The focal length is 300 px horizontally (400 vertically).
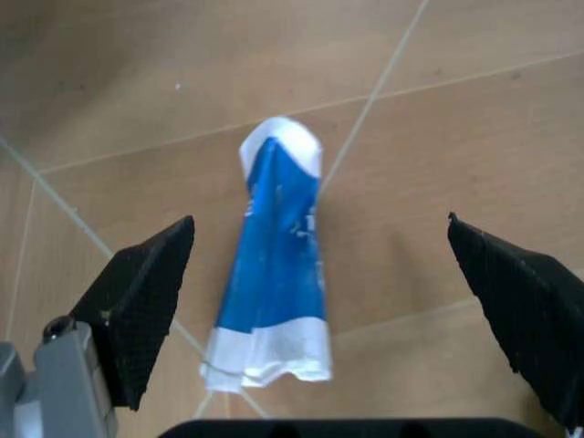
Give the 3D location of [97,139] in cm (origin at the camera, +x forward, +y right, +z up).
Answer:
(26.0, -17.1, 5.4)

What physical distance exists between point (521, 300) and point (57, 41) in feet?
1.340

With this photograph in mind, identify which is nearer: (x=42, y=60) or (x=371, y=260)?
(x=371, y=260)

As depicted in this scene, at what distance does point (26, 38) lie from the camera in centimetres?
30.6

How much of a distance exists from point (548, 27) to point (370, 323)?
0.279 m

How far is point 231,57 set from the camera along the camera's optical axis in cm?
28.3

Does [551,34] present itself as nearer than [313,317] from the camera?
No

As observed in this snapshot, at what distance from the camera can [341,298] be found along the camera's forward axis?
20.6 centimetres

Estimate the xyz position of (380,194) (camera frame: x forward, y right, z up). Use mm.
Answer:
(230, 72, 15)

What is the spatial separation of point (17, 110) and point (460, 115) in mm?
403

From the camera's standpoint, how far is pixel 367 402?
0.185 metres

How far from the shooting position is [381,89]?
0.860ft

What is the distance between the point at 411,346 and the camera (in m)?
0.194

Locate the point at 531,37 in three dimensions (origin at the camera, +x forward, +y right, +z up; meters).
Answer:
(0.273, 0.228, 0.128)

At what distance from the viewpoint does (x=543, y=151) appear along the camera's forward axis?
235 millimetres

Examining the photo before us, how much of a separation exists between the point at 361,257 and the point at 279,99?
128mm

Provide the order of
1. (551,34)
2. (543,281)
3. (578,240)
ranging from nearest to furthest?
(543,281) → (578,240) → (551,34)

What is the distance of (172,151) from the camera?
0.252 meters

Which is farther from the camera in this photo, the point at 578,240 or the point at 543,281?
the point at 578,240

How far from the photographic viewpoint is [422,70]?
0.267 meters

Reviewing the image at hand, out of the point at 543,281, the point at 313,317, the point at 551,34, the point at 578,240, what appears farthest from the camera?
the point at 551,34

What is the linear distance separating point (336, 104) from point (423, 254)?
0.120 meters

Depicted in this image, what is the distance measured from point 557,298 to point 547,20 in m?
0.315
